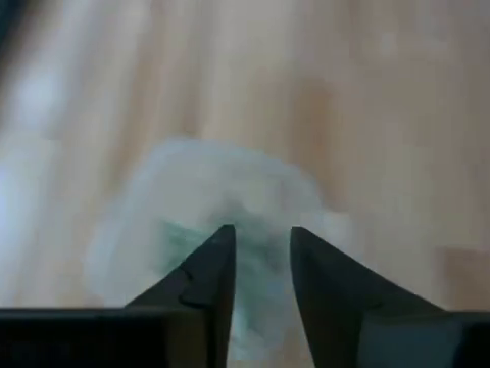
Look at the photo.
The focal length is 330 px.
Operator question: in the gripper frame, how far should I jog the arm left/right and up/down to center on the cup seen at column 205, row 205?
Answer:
left: 3.0 cm / down: 2.4 cm
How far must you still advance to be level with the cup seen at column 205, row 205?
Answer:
9.0 cm
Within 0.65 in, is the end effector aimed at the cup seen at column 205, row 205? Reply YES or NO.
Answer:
NO
